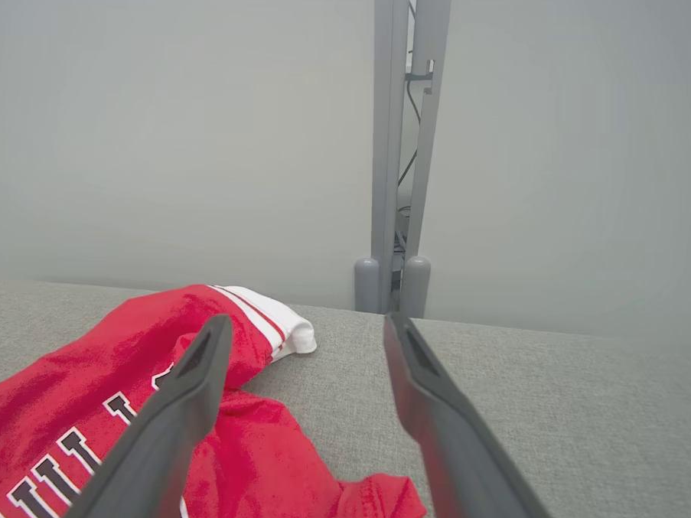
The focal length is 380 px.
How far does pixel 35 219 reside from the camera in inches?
25.10

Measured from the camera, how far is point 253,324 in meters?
0.225

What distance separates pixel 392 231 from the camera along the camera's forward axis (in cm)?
57.3

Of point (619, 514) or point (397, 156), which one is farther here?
point (397, 156)

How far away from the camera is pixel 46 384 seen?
18.6 centimetres

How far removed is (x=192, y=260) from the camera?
645 mm

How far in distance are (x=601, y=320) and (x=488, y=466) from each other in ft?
2.190

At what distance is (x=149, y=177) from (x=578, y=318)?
69.8 cm

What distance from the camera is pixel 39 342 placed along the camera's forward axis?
281mm

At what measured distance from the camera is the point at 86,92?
0.493 metres

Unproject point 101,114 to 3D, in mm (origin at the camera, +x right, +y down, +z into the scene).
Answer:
(-343, -205, 509)

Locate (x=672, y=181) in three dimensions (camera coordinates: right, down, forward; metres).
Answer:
(0.378, -0.089, 0.480)

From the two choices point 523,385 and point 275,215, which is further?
point 275,215

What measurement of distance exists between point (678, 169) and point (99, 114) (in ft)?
2.402

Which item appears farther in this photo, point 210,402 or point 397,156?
point 397,156

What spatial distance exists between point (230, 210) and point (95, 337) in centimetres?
39.0

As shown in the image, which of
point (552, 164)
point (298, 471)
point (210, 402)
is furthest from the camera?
point (552, 164)

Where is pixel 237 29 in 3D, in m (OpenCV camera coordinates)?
(-0.123, -0.260, 0.436)

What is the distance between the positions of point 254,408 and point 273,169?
38.5 cm

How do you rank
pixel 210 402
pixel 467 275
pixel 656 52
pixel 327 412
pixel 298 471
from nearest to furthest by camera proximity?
pixel 210 402 < pixel 298 471 < pixel 327 412 < pixel 656 52 < pixel 467 275

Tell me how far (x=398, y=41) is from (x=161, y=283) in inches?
21.66

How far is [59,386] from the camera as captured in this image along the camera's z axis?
190 mm

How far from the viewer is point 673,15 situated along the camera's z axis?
0.392m
